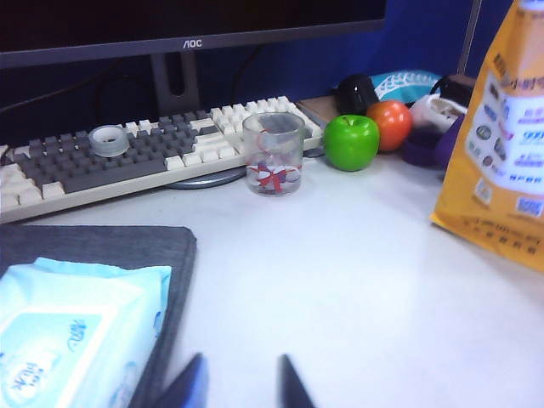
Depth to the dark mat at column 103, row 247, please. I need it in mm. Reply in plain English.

In camera coordinates, the dark mat at column 103, row 247 has a depth of 379 mm.

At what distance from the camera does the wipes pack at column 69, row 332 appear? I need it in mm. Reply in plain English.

In this image, the depth of the wipes pack at column 69, row 332 is roughly 241 mm.

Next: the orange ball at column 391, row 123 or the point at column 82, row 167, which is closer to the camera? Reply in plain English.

In the depth comparison of the orange ball at column 391, row 123 and the point at column 82, row 167, the closer one is the point at column 82, row 167.

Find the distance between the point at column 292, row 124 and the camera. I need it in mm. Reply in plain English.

From the viewpoint of this photo, the point at column 292, row 124 is 516 mm away.

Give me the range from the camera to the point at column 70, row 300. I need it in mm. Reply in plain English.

The scene depth at the point at column 70, row 300 is 263 mm.

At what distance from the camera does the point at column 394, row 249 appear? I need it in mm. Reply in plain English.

The point at column 394, row 249 has a depth from the camera of 413 mm.

